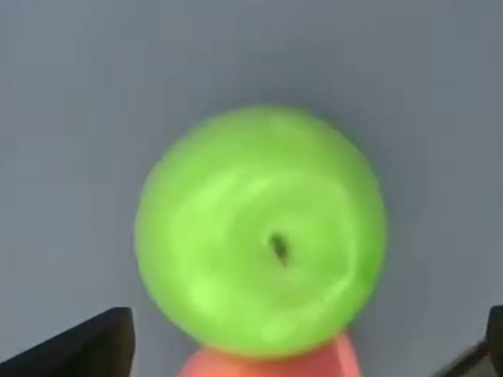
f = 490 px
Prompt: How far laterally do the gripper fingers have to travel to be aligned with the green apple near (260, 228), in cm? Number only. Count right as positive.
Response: -1.1

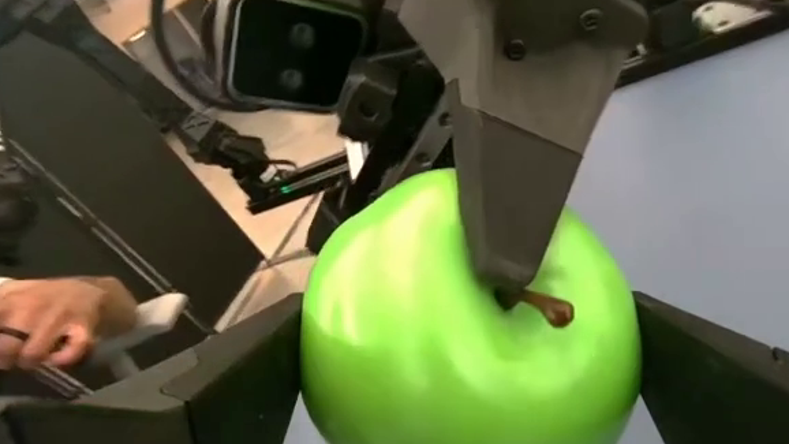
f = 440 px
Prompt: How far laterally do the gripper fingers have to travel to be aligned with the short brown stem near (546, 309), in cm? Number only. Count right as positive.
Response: +1.3

